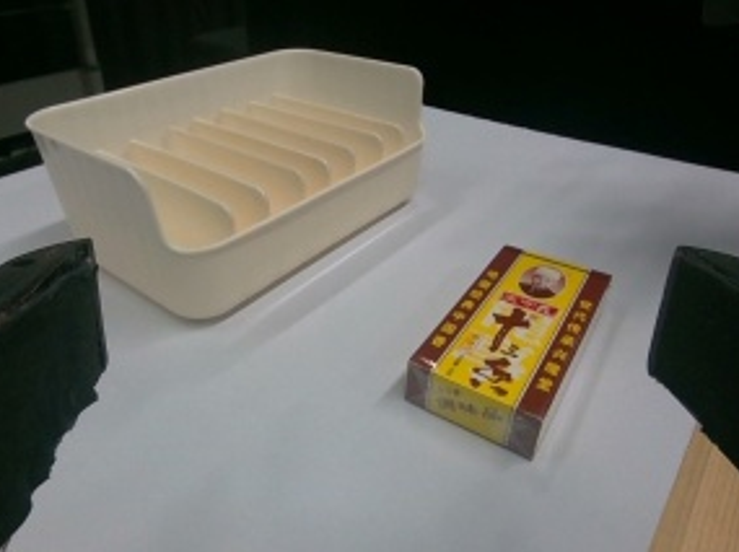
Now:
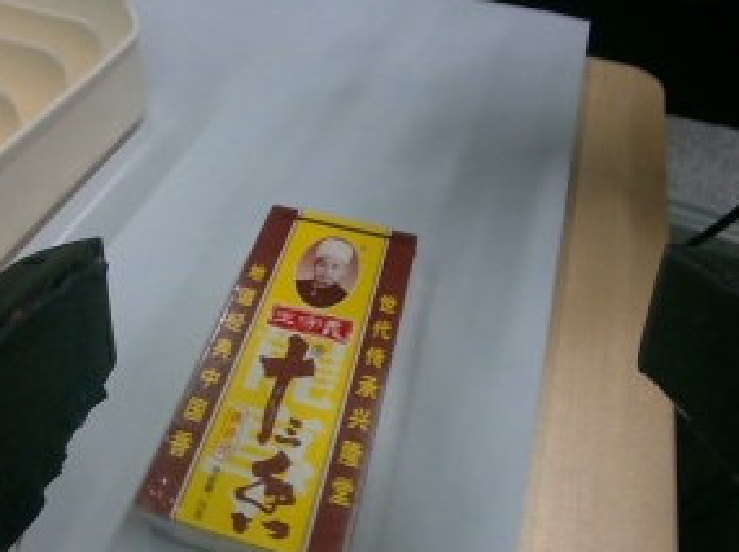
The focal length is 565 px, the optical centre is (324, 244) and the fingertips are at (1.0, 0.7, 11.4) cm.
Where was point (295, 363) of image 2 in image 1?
[516, 320]
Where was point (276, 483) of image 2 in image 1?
[500, 371]
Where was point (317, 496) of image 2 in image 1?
[527, 382]
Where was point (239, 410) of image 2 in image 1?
[477, 334]
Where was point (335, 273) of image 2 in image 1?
[548, 283]
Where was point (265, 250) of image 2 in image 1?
[499, 264]
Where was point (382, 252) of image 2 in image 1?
[583, 279]
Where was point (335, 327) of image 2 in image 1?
[546, 309]
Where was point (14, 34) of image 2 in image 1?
[354, 129]
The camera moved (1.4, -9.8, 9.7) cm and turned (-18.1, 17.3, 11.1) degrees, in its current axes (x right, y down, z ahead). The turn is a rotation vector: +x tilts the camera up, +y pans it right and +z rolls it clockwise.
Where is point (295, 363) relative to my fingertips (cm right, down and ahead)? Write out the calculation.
In image 1: (516, 320)
Lens distortion: small
Without the rotation = (516, 320) rotated by (18.1, -17.3, -11.1) degrees = (333, 119)
Shift in y = 119 - 363 = -244 px
Pixels from centre = 119 - 244 = -125 px
Depth = (focal length · move down - pixels from centre · move ahead) / shift = (565 · (-9.8) - (-125) · 9.7) / (-244) = (-5537 - (-1212.5)) / (-244) = -4324.5 / (-244) = 17.7 cm
Right of the camera = (x - centre x) · depth / focal length = (295 - 324) · 17.7 / 565 = -0.9 cm
Down from the camera = (y - centre y) · depth / focal length = (363 - 244) · 17.7 / 565 = 3.7 cm
From the fingertips = (right, down, depth) - fingertips = (-0.9, 3.7, 17.7) - (1.0, 0.7, 11.4) = (-1.9, 3.0, 6.3) cm
Is that point where the fingertips would close? no
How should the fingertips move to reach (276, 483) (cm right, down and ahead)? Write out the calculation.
In image 1: (500, 371)
Lens distortion: small
Without the rotation = (500, 371) rotated by (18.1, -17.3, -11.1) degrees = (325, 170)
Shift in y = 170 - 483 = -313 px
Pixels from centre = 170 - 244 = -74 px
Depth = (focal length · move down - pixels from centre · move ahead) / shift = (565 · (-9.8) - (-74) · 9.7) / (-313) = (-5537 - (-717.8)) / (-313) = -4819.2 / (-313) = 15.4 cm
Right of the camera = (x - centre x) · depth / focal length = (276 - 324) · 15.4 / 565 = -1.3 cm
Down from the camera = (y - centre y) · depth / focal length = (483 - 244) · 15.4 / 565 = 6.5 cm
From the fingertips = (right, down, depth) - fingertips = (-1.3, 6.5, 15.4) - (1.0, 0.7, 11.4) = (-2.3, 5.8, 4.0) cm
Is that point where the fingertips would close? no
